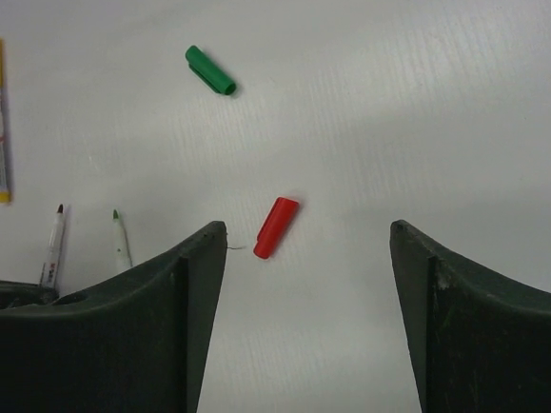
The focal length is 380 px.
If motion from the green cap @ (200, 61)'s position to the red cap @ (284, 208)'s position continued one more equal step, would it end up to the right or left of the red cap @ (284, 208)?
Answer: right
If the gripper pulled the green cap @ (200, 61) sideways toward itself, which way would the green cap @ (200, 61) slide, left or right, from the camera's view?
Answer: right
